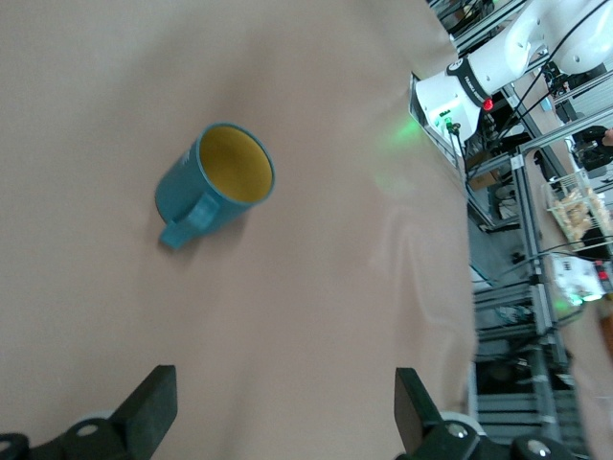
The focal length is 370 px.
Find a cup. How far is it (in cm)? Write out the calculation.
Position in the image: (224, 174)
Opposite edges: (159, 211), (262, 146)
Size in pixels = sqrt((262 - 159)^2 + (211 - 146)^2) = 122 px
Actual size ≈ 11.6 cm
Depth = focal length * actual size / size in pixels = 370 * 11.6 / 122 = 35.2 cm
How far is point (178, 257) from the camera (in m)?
0.36
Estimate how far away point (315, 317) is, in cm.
46.0
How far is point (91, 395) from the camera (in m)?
0.28
